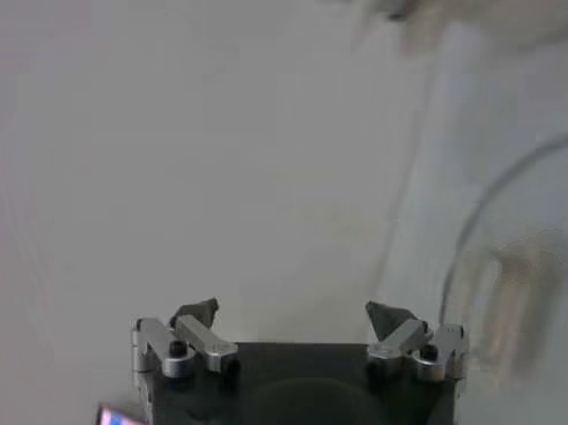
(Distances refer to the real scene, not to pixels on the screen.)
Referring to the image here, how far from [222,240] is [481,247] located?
412 mm

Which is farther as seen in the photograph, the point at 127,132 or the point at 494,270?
the point at 127,132

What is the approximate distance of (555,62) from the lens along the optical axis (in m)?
0.334

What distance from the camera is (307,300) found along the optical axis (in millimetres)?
681

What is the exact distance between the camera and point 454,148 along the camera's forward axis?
49.1 centimetres

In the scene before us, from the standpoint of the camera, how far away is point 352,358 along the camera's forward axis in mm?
163

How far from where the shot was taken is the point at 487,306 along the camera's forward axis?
0.374 metres

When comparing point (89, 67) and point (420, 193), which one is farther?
point (89, 67)

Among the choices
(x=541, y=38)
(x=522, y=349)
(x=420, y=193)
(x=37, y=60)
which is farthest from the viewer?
(x=37, y=60)

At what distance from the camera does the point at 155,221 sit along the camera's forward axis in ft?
2.161

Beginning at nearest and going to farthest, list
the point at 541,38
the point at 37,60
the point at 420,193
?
the point at 541,38 < the point at 420,193 < the point at 37,60

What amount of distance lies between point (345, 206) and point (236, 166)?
199mm

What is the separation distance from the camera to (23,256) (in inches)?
25.96

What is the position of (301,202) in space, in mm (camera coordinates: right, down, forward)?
(29, -17, 660)

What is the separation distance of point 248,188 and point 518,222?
417 mm

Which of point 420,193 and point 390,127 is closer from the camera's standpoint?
point 420,193

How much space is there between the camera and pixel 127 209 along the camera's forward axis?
65.5 centimetres

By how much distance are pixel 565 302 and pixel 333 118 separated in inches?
17.47

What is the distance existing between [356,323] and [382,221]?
19.2cm

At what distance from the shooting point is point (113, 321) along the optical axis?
2.222ft

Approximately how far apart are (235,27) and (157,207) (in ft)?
1.079

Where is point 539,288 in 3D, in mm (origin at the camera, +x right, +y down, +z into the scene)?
(209, 62, 312)

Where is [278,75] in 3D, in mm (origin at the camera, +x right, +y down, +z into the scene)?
(-10, -229, 636)
